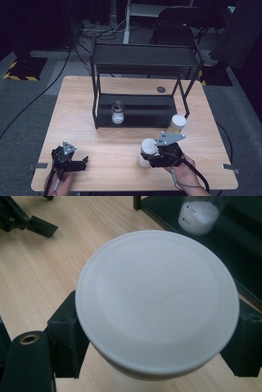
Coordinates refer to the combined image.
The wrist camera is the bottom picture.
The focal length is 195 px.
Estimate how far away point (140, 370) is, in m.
0.060
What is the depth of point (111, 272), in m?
0.080
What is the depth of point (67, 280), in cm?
26.7
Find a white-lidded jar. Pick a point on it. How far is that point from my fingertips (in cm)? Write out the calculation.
Where the fingertips would meet: pixel (145, 296), depth ≈ 11.2 cm
White-lidded jar: pixel (157, 300), depth ≈ 7.4 cm
Forward = object depth - fingertip depth = 7.4 - 11.2 = -3.8 cm
Right of the fingertips ≈ 0.2 cm
Down from the fingertips ≈ -0.1 cm
Total distance = sqrt(forward^2 + right^2 + down^2) = sqrt((-3.8)^2 + 0.2^2 + (-0.1)^2) = 3.8 cm
